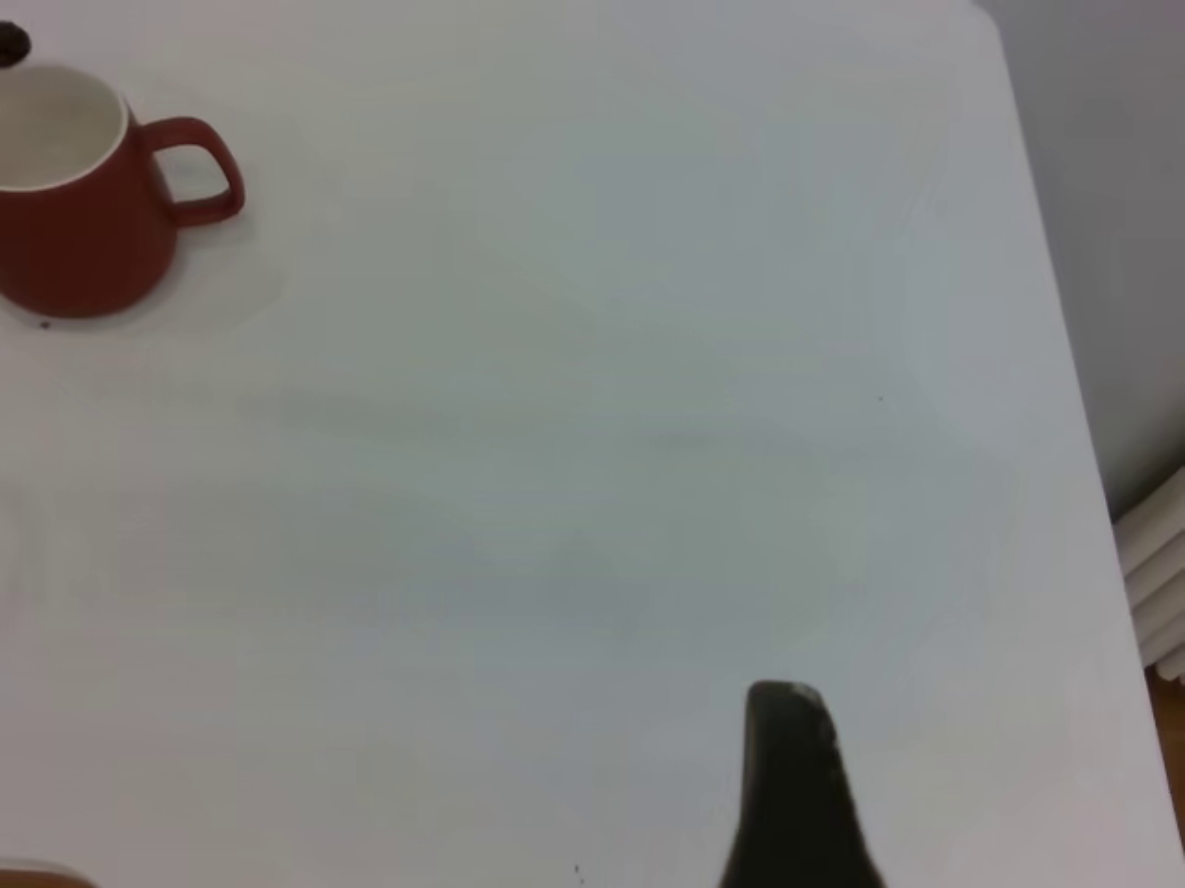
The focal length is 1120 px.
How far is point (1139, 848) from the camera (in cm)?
46.4
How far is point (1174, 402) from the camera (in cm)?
109.1
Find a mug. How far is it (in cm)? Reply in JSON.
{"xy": [84, 197], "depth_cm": 47.6}
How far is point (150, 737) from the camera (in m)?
0.449
